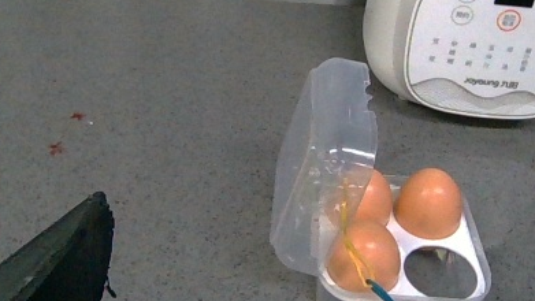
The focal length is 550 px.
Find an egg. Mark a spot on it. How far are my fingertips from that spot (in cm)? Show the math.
Where the fingertips would meet: at (333, 213), depth ≈ 10.2 cm
Egg: at (430, 199), depth ≈ 34.1 cm
Ahead = object depth - fingertip depth = 34.1 - 10.2 = 23.9 cm
Right of the fingertips ≈ 8.2 cm
Down from the fingertips ≈ 4.2 cm
Distance = √(ahead² + right² + down²) = √(23.9² + 8.2² + 4.2²) = 25.6 cm
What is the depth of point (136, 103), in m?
0.518
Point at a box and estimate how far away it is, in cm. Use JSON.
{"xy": [330, 144], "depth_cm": 24.0}
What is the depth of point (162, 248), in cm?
36.7
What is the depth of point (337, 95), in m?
0.254
